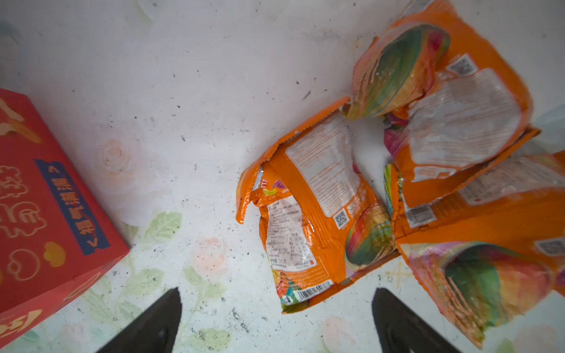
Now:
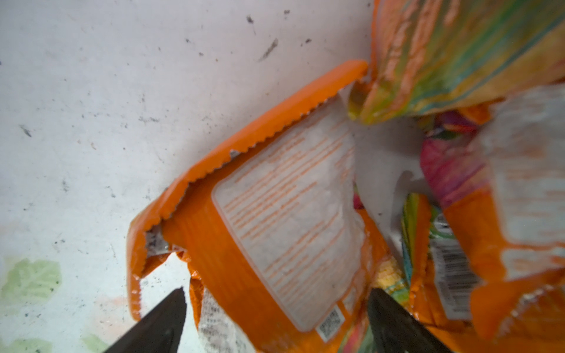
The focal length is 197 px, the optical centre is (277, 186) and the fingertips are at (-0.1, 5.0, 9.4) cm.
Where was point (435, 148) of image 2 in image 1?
[390, 134]
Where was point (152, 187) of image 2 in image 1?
[241, 166]
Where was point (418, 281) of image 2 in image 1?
[395, 213]
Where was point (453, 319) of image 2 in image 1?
[413, 227]
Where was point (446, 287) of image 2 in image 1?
[410, 213]
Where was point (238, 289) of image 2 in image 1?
[298, 187]
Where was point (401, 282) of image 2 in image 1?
[388, 221]
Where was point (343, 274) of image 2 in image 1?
[346, 192]
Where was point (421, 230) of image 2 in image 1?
[394, 183]
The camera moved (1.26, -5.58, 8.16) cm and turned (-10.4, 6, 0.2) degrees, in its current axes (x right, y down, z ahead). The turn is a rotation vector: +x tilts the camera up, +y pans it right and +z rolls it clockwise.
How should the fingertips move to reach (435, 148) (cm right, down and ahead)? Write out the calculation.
Same point in image 1: (390, 134)
Lens distortion: small
Corrected for the turn = (390, 134) rotated by (10.4, -6, -0.2) degrees = (370, 97)
Shift in x = 370 - 435 = -65 px
Pixels from centre = 370 - 277 = 93 px
Depth = (focal length * move right - pixels from centre * move ahead) / shift = (197 * 1.26 - 93 * 8.16) / (-65) = (248.22 - 758.88) / (-65) = -510.66 / (-65) = 7.9 cm
Right of the camera = (x - centre x) * depth / focal length = (435 - 277) * 7.9 / 197 = 6.3 cm
Down from the camera = (y - centre y) * depth / focal length = (148 - 186) * 7.9 / 197 = -1.5 cm
From the fingertips = (right, down, depth) - fingertips = (6.3, -1.5, 7.9) - (-0.1, 5.0, 9.4) = (6.4, -6.5, -1.5) cm
Would the fingertips close on that exact spot? no
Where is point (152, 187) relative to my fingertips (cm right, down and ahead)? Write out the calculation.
Same point in image 1: (241, 166)
Lens distortion: small
Corrected for the turn = (241, 166) rotated by (10.4, -6, -0.2) degrees = (217, 128)
Shift in x = 217 - 152 = 65 px
Pixels from centre = 217 - 277 = -60 px
Depth = (focal length * move right - pixels from centre * move ahead) / shift = (197 * 1.26 - (-60) * 8.16) / 65 = (248.22 - (-489.6)) / 65 = 737.82 / 65 = 11.4 cm
Right of the camera = (x - centre x) * depth / focal length = (152 - 277) * 11.4 / 197 = -7.2 cm
Down from the camera = (y - centre y) * depth / focal length = (187 - 186) * 11.4 / 197 = 0.1 cm
From the fingertips = (right, down, depth) - fingertips = (-7.2, 0.1, 11.4) - (-0.1, 5.0, 9.4) = (-7.1, -4.9, 2.0) cm
Would the fingertips close on that exact spot? no
